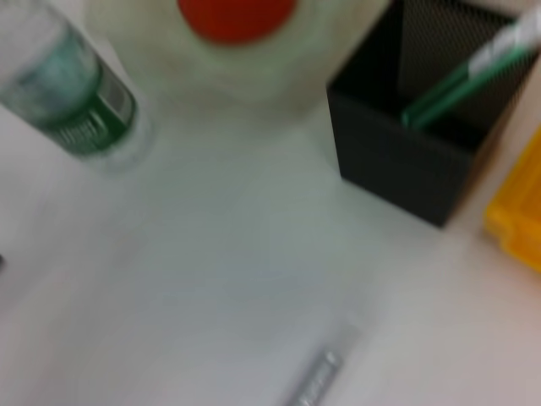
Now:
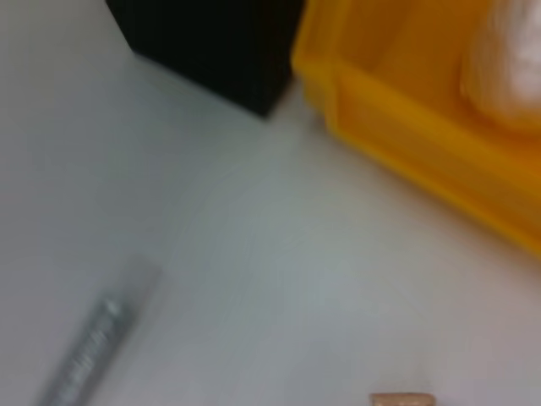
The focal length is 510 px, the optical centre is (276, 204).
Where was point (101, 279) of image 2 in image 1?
[318, 338]
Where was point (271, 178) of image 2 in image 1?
[446, 275]
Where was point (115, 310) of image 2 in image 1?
[332, 359]
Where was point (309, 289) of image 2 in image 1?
[476, 364]
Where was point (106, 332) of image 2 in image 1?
[326, 378]
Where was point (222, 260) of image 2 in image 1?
[408, 333]
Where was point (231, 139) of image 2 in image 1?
[414, 242]
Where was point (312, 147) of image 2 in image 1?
[479, 253]
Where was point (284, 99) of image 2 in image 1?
[457, 214]
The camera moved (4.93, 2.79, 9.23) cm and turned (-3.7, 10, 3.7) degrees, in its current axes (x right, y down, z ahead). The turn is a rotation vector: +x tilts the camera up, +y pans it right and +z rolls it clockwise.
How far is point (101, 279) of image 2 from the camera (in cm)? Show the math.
Match in image 1: (318, 338)
Lens distortion: small
Corrected for the turn = (318, 338) rotated by (3.7, -10, -3.7) degrees = (236, 303)
Parallax in x = 236 - 101 = 135 px
Pixels from centre = 236 - 276 = -40 px
Depth = (focal length · move right - pixels from centre · move ahead) / parallax = (510 · 4.93 - (-40) · 9.23) / 135 = (2514.3 - (-369.2)) / 135 = 2883.5 / 135 = 21.4 cm
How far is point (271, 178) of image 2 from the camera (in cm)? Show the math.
Match in image 1: (446, 275)
Lens distortion: small
Corrected for the turn = (446, 275) rotated by (3.7, -10, -3.7) degrees = (354, 232)
Parallax in x = 354 - 271 = 83 px
Pixels from centre = 354 - 276 = 78 px
Depth = (focal length · move right - pixels from centre · move ahead) / parallax = (510 · 4.93 - 78 · 9.23) / 83 = (2514.3 - 719.94) / 83 = 1794.36 / 83 = 21.6 cm
